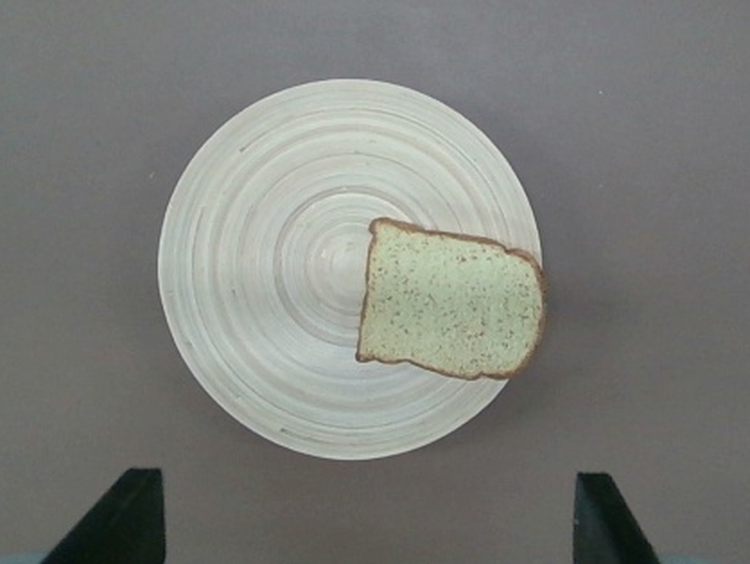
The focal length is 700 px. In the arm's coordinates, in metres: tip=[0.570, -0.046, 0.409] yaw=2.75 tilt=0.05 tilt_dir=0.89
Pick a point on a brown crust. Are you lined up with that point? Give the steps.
Brown crust: at (404, 225)
Spot straight below the gripper: (410, 237)
Offset right in the picture: about -0.005 m
Offset up in the picture: about 0.009 m
Picture right, in the arm's axes = (cos(yaw), sin(yaw)) = (cos(2.75), sin(2.75)) = (-0.924, 0.382)
Picture up, in the arm's axes = (-sin(yaw), cos(yaw)) = (-0.382, -0.924)
Move = offset right * picture right + offset up * picture up = -0.005 * (-0.924, 0.382) + 0.009 * (-0.382, -0.924) = (0.001, -0.010) m
Goal = tip + move = (0.570, -0.046) + (0.001, -0.010) = (0.571, -0.056) m
Length of the move = sqrt(0.001^2 + (-0.010)^2) = 0.010 m
Lined up (within 0.02 m)? 0.010 < 0.02, so yes
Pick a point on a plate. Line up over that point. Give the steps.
Plate: at (264, 237)
Spot straight below the gripper: (410, 237)
Offset right in the picture: about -0.118 m
Offset up in the picture: about -0.001 m
Picture right, in the arm's axes = (cos(yaw), sin(yaw)) = (cos(2.75), sin(2.75)) = (-0.924, 0.382)
Picture up, in the arm's axes = (-sin(yaw), cos(yaw)) = (-0.382, -0.924)
Move = offset right * picture right + offset up * picture up = -0.118 * (-0.924, 0.382) + (-0.001) * (-0.382, -0.924) = (0.109, -0.044) m
Goal = tip + move = (0.570, -0.046) + (0.109, -0.044) = (0.679, -0.090) m
Length of the move = sqrt(0.109^2 + (-0.044)^2) = 0.118 m
Lined up already (within 0.02 m)? 0.118 >= 0.02, so no
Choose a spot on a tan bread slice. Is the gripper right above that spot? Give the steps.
Tan bread slice: at (453, 304)
Spot straight below the gripper: (410, 237)
Offset right in the picture: about 0.032 m
Offset up in the picture: about -0.052 m
Picture right, in the arm's axes = (cos(yaw), sin(yaw)) = (cos(2.75), sin(2.75)) = (-0.924, 0.382)
Picture up, in the arm's axes = (-sin(yaw), cos(yaw)) = (-0.382, -0.924)
Move = offset right * picture right + offset up * picture up = 0.032 * (-0.924, 0.382) + (-0.052) * (-0.382, -0.924) = (-0.010, 0.060) m
Goal = tip + move = (0.570, -0.046) + (-0.010, 0.060) = (0.560, 0.014) m
Length of the move = sqrt((-0.010)^2 + 0.060^2) = 0.061 m
Lined up (within 0.02 m)? 0.061 >= 0.02, so no
